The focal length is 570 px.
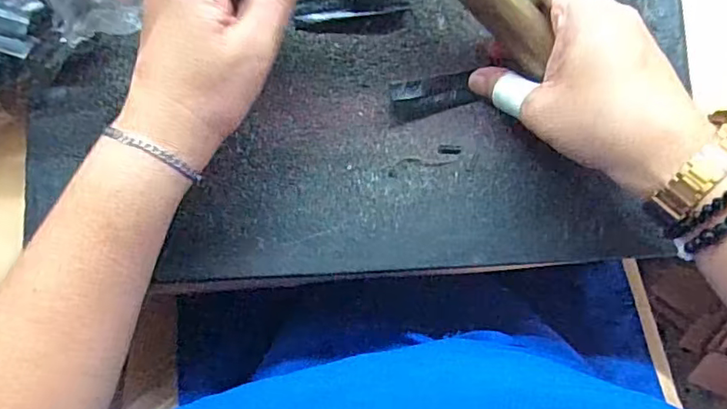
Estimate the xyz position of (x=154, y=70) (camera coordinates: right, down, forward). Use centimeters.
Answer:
(-9.8, -6.3, 26.9)

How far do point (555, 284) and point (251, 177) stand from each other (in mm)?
279

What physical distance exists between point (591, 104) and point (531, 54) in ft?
0.16

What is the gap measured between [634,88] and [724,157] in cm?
5.0

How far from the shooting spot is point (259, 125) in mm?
346

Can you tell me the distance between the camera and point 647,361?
18.23 inches

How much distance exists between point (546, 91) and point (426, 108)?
0.08 metres

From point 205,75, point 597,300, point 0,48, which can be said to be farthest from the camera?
point 597,300

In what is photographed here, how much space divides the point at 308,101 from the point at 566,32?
0.15 meters

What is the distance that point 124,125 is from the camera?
0.913 feet

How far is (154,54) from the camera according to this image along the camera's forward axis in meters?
0.27

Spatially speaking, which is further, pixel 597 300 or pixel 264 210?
pixel 597 300

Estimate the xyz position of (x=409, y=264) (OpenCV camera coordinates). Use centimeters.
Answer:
(2.7, 3.5, 33.6)

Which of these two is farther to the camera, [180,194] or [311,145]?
[311,145]

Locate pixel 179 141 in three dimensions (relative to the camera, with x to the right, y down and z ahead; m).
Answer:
(-0.088, -0.030, 0.272)

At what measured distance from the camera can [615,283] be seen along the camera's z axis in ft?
1.62

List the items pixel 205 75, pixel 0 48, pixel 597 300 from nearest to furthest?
pixel 205 75 → pixel 0 48 → pixel 597 300

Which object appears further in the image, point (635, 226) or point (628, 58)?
point (635, 226)

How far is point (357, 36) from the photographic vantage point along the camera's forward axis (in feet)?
1.17

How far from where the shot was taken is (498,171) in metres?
0.34

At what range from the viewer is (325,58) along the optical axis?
0.35 metres

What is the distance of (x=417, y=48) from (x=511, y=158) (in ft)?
0.29

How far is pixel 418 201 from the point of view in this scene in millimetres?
339
